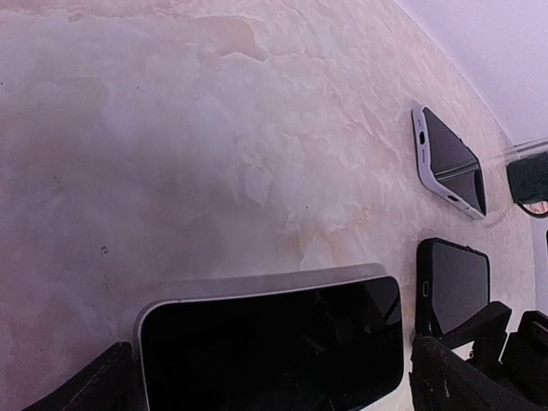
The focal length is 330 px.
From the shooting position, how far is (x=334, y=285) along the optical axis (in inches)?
6.01

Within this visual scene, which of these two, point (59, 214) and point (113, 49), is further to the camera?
point (113, 49)

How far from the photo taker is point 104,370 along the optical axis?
0.250ft

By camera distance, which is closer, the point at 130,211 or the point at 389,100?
the point at 130,211

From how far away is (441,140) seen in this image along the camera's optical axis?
0.850 feet

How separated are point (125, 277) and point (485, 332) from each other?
0.23m

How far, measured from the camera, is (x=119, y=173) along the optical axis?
109 mm

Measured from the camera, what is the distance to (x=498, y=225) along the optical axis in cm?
38.3

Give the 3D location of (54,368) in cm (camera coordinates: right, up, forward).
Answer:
(-7.1, -5.4, 8.1)

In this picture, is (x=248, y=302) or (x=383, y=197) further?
(x=383, y=197)

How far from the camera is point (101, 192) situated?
104 millimetres

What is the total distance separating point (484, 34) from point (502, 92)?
17.9 cm

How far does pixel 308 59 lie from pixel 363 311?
14.8 centimetres

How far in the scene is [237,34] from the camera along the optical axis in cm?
15.5

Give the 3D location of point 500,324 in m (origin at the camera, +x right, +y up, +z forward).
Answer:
(0.166, -0.088, 0.191)

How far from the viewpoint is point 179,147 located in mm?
125

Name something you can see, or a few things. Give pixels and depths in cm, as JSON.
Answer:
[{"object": "worktop", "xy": [156, 114], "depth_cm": 12.1}]

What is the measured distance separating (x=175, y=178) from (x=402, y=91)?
21.9cm
